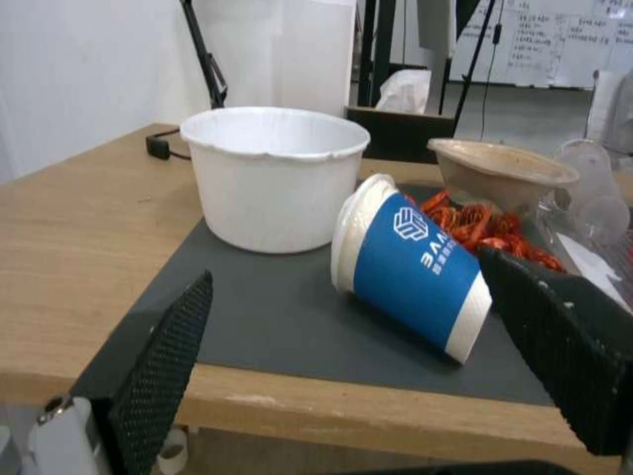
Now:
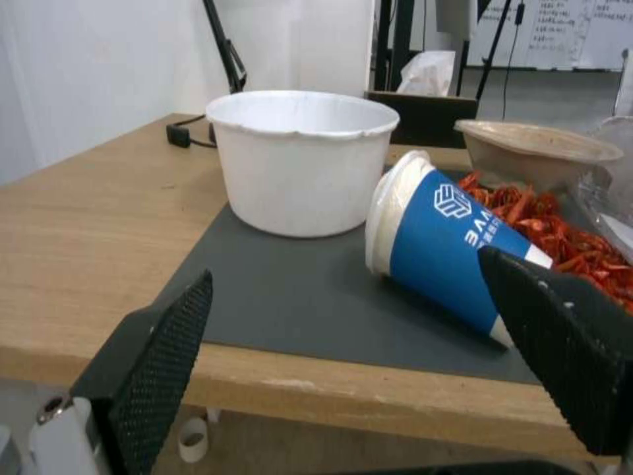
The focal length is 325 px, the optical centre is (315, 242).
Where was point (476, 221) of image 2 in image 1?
[432, 243]
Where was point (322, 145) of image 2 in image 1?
[292, 166]
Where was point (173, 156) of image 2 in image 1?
[152, 167]
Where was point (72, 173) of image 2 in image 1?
[46, 184]
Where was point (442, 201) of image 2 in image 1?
[401, 224]
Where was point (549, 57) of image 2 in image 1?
[527, 74]
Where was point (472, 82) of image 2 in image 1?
[454, 96]
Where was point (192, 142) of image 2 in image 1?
[171, 154]
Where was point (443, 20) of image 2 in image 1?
[424, 36]
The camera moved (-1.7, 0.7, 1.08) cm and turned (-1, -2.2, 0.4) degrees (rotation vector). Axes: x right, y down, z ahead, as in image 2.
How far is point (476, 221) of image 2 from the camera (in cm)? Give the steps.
In image 1: (432, 243)
Lens distortion: small
Without the rotation = (432, 243) rotated by (1, 2.2, -0.4) degrees = (446, 236)
Disparity in x = 446 − 476 = -30 px
Pixels from centre = 446 − 315 = 131 px
Depth = (focal length × move right − pixels from centre × move ahead) / disparity = (325 × (-1.7) − 131 × 1.08) / (-30) = (-552.5 − 141.48) / (-30) = -693.98 / (-30) = 23.1 cm
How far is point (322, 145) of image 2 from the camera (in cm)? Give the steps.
In image 1: (292, 166)
Lens distortion: small, but non-square pixels can throw off triangulation
Depth by eye ≈ 29.8 cm
